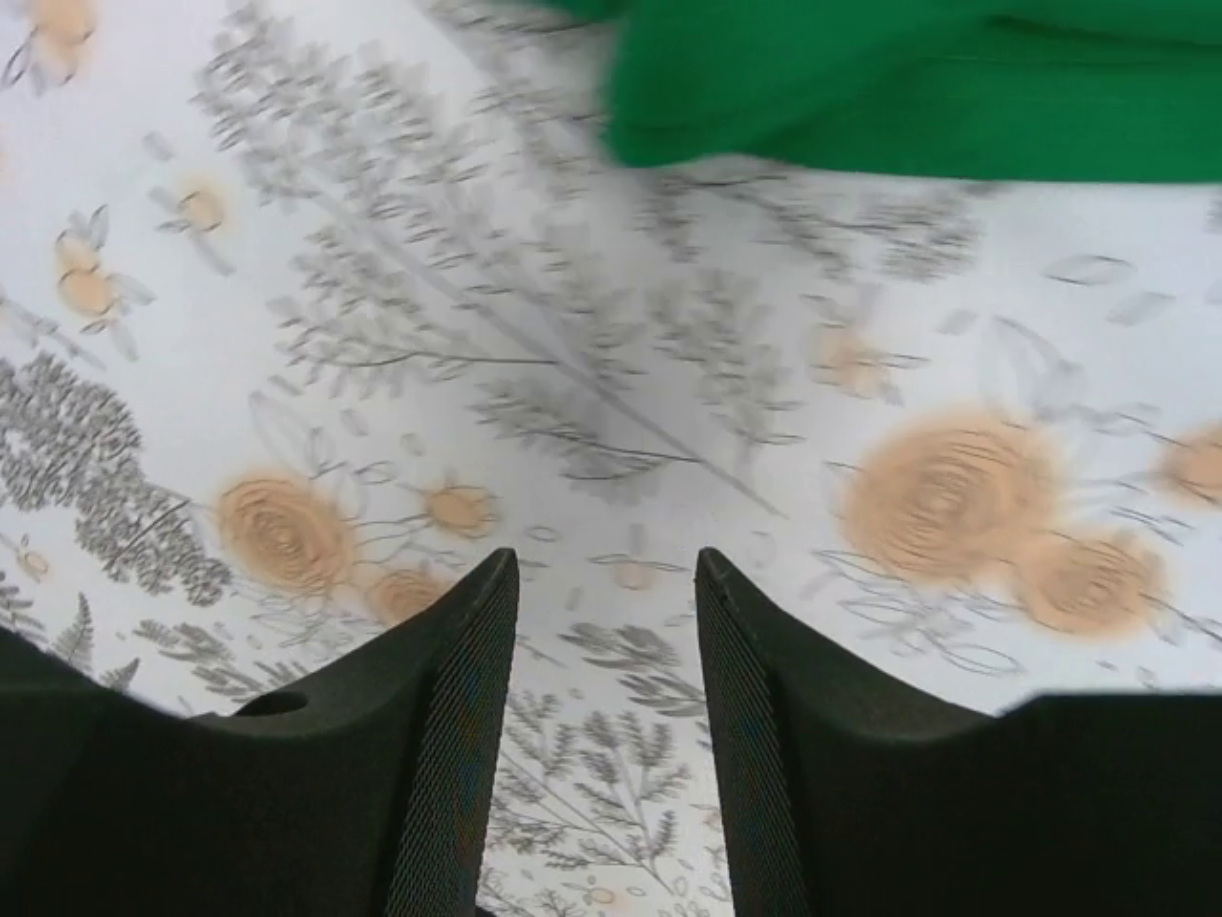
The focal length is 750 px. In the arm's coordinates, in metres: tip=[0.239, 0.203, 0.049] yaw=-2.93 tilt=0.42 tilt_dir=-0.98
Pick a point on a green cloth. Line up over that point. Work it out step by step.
Green cloth: at (1041, 90)
Going straight down, the gripper lands at: (631, 476)
Gap right in the picture ~ 0.069 m
Gap up in the picture ~ 0.084 m
Picture right, in the arm's axes = (cos(yaw), sin(yaw)) = (cos(-2.93), sin(-2.93)) = (-0.978, -0.210)
Picture up, in the arm's axes = (-sin(yaw), cos(yaw)) = (0.210, -0.978)
Move = gap right * picture right + gap up * picture up = 0.069 * (-0.978, -0.210) + 0.084 * (0.210, -0.978) = (-0.050, -0.097) m
Goal = tip + move = (0.239, 0.203) + (-0.050, -0.097) = (0.189, 0.106) m
Length of the move = sqrt((-0.050)**2 + (-0.097)**2) = 0.109 m
Already lined up (within 0.02 m)? 0.109 >= 0.02, so no
